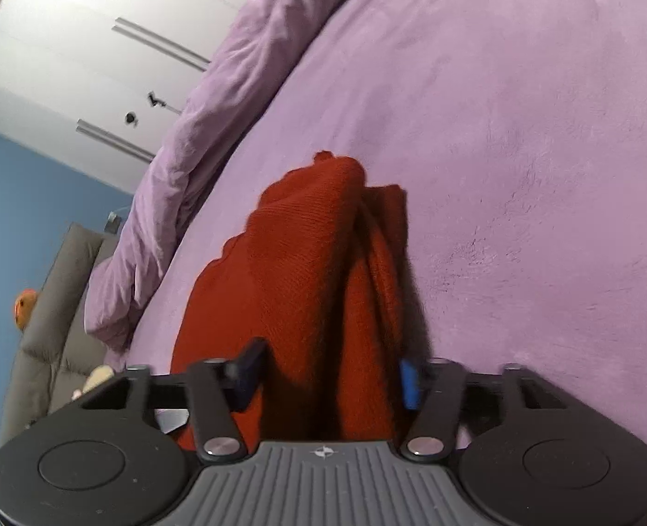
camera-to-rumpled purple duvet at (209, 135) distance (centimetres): 68.2
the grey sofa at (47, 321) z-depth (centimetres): 125.6
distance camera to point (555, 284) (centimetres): 9.7
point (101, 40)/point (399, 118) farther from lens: point (101, 40)
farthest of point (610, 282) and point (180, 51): point (180, 51)
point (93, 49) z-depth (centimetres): 139.4
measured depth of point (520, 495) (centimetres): 3.9
